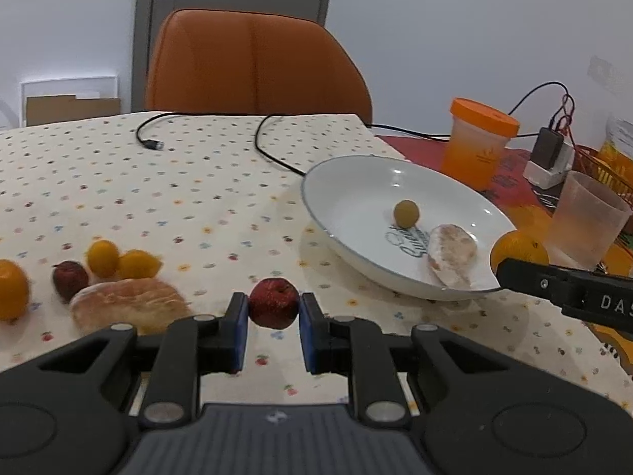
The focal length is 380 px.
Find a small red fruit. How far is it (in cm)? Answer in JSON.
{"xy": [274, 303], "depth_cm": 14.2}
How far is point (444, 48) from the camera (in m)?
1.01
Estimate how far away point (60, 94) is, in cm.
139.6
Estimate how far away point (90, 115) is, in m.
1.46
